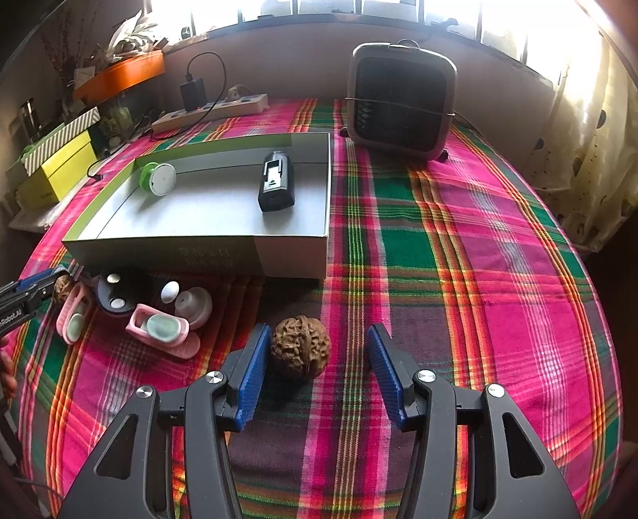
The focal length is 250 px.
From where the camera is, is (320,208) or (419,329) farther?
(320,208)

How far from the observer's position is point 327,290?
0.145 metres

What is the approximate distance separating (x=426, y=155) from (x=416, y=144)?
18mm

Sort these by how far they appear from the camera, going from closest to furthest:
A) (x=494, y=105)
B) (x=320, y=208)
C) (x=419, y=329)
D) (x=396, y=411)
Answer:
(x=396, y=411) < (x=419, y=329) < (x=320, y=208) < (x=494, y=105)

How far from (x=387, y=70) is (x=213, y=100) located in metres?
0.511

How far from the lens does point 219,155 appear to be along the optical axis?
0.229m

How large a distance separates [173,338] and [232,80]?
0.618 meters

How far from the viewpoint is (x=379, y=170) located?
0.232m

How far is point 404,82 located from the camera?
0.182 m

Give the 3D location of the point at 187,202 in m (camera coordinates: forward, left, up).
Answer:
(0.205, 0.123, 0.062)

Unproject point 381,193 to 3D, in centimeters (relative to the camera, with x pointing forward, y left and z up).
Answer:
(20.7, -5.8, 6.7)

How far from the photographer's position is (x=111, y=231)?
18.6 centimetres

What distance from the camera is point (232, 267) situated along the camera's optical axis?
0.141m

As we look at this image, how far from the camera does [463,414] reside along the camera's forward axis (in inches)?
2.37

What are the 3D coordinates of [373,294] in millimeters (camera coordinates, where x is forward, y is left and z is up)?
(143, -33, -16)

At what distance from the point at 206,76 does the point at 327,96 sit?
32.0cm

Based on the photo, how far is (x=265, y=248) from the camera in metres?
0.127

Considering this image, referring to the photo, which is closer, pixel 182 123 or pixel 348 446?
pixel 348 446

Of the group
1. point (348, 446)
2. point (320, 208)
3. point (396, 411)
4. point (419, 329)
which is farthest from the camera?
point (320, 208)

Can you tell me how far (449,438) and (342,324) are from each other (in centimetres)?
8.9

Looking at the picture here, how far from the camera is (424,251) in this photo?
0.163m

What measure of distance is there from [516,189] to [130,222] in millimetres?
458
